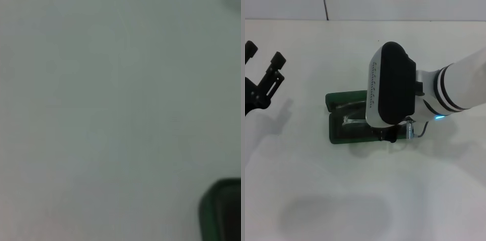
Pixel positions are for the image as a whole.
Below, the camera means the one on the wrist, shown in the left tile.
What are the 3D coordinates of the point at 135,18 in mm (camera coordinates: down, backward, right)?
(-49, -281, 7)

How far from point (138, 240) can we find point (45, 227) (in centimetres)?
3.6

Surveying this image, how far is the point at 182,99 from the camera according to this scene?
268 mm

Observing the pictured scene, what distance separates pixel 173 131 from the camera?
260mm

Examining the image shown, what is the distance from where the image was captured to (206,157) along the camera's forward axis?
0.847 feet

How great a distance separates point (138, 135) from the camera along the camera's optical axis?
255 mm

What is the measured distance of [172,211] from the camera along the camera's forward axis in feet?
0.801

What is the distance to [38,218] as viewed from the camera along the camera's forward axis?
0.230 metres

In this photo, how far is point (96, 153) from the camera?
0.811ft

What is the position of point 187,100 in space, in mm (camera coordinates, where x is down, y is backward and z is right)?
(-9, -269, 30)

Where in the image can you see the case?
(223, 240)

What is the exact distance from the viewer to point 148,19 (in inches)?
11.14
